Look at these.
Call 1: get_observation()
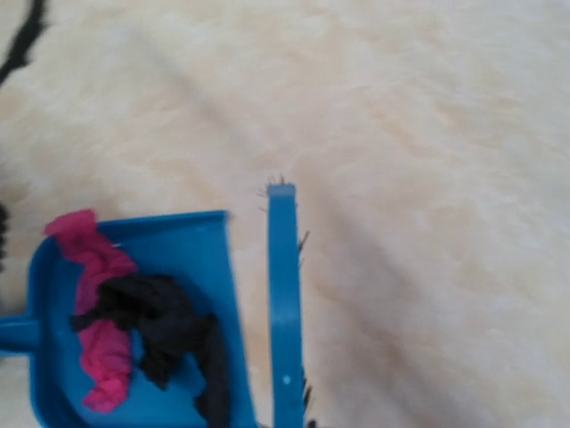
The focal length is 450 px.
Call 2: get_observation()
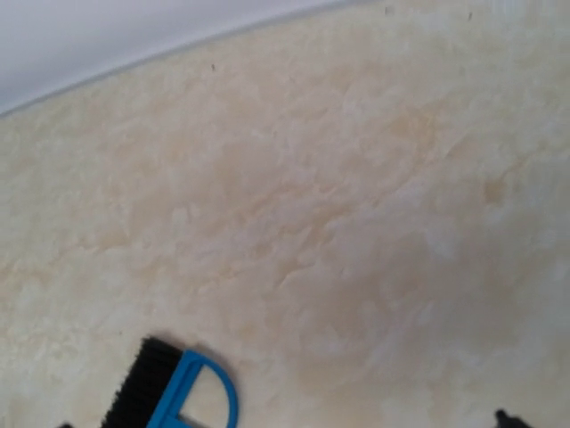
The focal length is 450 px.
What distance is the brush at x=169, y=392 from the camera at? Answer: ~25.7 centimeters
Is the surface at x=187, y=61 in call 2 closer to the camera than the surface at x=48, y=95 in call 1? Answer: no
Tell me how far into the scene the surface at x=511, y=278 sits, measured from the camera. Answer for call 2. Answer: ~24.5 centimeters
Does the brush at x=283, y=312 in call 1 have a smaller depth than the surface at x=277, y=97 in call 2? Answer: yes
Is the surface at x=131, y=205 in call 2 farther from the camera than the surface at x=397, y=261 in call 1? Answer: yes
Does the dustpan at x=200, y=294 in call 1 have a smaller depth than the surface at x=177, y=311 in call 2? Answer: yes
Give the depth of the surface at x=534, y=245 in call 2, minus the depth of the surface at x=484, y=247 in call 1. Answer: -4.3 centimeters
